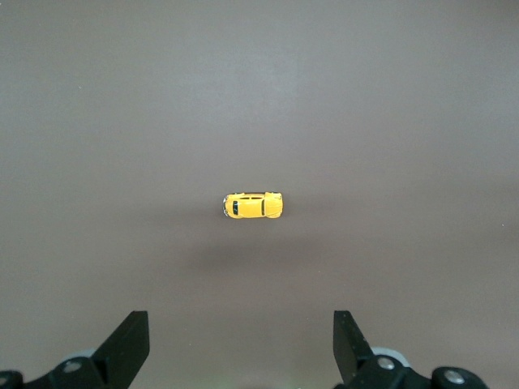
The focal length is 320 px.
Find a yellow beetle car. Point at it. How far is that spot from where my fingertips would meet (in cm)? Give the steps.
Where the fingertips would meet: at (242, 316), depth ~ 16.4 cm
Yellow beetle car: at (240, 206), depth ~ 56.0 cm
Forward = object depth - fingertip depth = 56.0 - 16.4 = 39.6 cm
Right of the fingertips ~ -2.8 cm
Down from the fingertips ~ -4.8 cm
Total distance = sqrt(forward**2 + right**2 + down**2) = sqrt(39.6**2 + (-2.8)**2 + (-4.8)**2) = 40.0 cm
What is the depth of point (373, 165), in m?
0.591
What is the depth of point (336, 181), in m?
0.594
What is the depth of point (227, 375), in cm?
66.4
